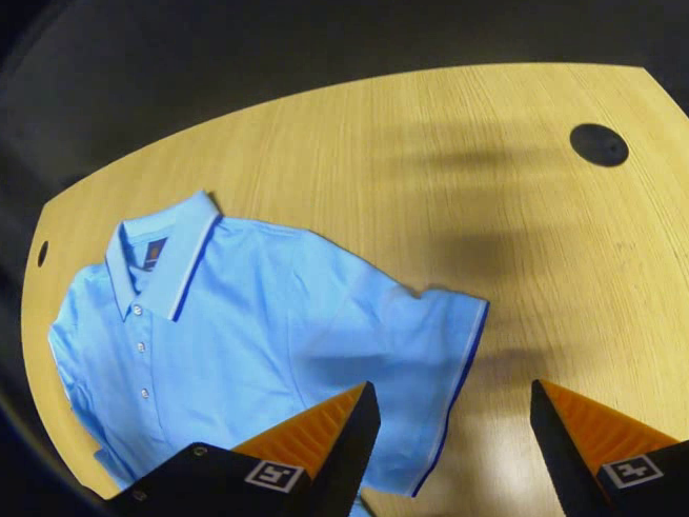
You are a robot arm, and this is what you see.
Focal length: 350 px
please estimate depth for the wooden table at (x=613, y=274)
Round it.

The depth is 6 inches.

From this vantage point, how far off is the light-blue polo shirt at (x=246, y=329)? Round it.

Close to 9 inches.

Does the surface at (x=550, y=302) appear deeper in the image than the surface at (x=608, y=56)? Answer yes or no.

no

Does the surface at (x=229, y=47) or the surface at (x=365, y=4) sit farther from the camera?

The surface at (x=229, y=47) lies farther out.

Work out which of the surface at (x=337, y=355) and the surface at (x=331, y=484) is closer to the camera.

Looks like the surface at (x=331, y=484).

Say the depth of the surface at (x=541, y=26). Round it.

Maybe 8 inches.

